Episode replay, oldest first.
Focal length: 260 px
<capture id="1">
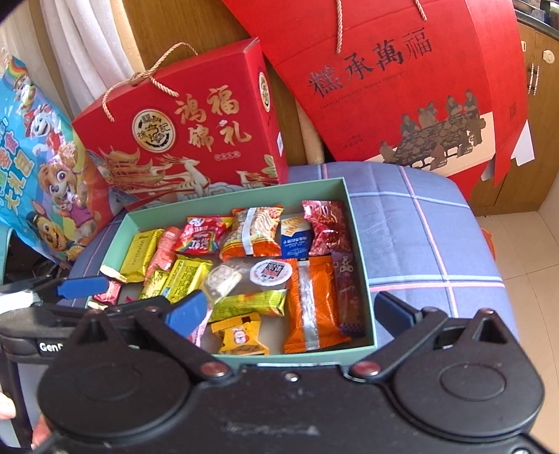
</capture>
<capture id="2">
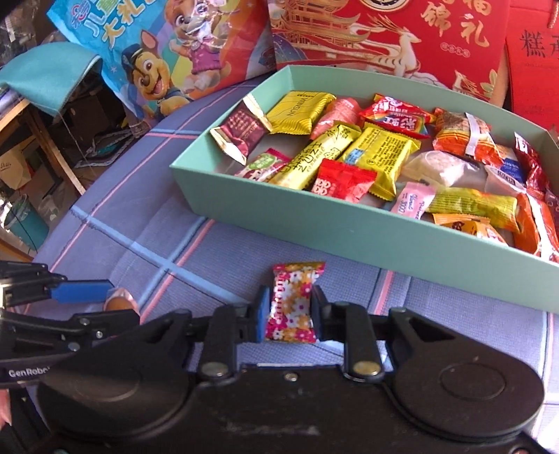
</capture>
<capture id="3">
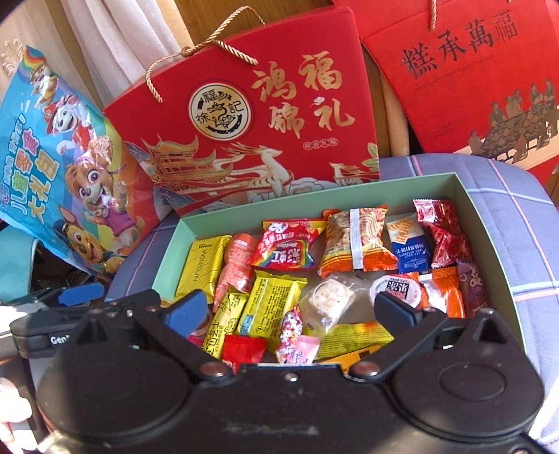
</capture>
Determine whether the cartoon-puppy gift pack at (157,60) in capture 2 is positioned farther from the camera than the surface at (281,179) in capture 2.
yes
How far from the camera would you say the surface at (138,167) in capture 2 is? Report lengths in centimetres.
29.4 cm from the camera.
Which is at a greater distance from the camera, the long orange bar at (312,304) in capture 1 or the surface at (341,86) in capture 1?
The surface at (341,86) in capture 1 sits farther back.
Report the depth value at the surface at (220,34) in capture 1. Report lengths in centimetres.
The camera is 31.5 cm from the surface at (220,34) in capture 1.
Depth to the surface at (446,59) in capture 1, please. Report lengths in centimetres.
It's about 30.1 cm away.
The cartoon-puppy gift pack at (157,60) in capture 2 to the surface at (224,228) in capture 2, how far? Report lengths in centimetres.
37.7 cm
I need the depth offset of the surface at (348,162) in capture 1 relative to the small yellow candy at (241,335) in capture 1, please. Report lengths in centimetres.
It's 22.0 cm farther away.
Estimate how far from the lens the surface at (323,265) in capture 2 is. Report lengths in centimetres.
The camera is 15.9 cm from the surface at (323,265) in capture 2.
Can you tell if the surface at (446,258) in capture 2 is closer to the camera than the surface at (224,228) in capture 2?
yes
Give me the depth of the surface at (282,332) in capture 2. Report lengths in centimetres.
Estimated at 13.6 cm.
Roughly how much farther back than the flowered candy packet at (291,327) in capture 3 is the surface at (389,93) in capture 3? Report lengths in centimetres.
Roughly 9.1 cm farther from the camera.
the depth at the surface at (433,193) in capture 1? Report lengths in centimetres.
Close to 41.5 cm.
